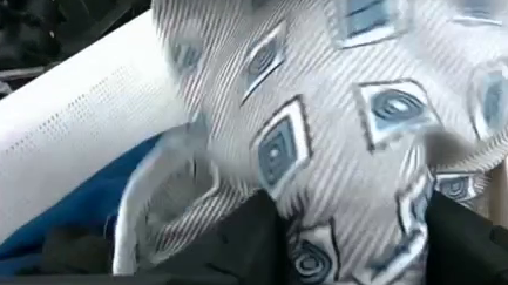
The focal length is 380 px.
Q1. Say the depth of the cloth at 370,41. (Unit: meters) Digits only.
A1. 0.099

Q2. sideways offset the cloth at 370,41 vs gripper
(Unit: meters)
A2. right 0.005

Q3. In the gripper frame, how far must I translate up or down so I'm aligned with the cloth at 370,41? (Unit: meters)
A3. up 0.044

